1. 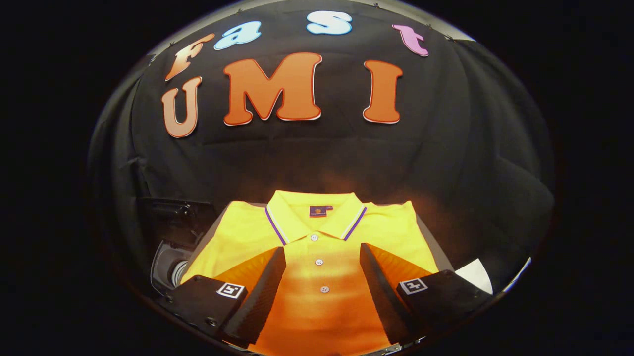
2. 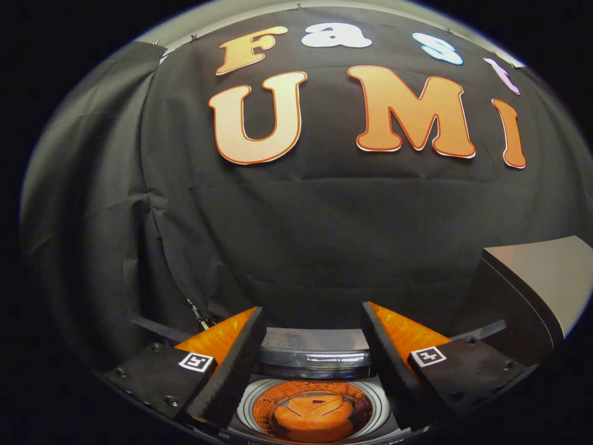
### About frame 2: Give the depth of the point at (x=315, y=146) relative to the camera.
around 52.8 centimeters

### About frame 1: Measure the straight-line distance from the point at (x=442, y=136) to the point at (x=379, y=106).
around 37.6 centimeters

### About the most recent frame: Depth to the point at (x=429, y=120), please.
around 41.5 centimeters

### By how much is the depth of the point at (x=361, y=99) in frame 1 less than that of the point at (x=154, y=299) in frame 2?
9.2 centimeters

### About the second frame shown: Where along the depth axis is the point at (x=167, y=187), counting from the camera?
around 63.9 centimeters

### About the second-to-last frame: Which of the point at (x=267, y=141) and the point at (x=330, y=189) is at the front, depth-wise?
the point at (x=267, y=141)

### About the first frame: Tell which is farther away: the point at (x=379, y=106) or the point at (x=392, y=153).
the point at (x=392, y=153)

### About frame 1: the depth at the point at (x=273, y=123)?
around 57.1 centimeters

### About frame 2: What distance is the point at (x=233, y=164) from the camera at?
around 61.3 centimeters

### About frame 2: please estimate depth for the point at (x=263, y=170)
around 59.3 centimeters

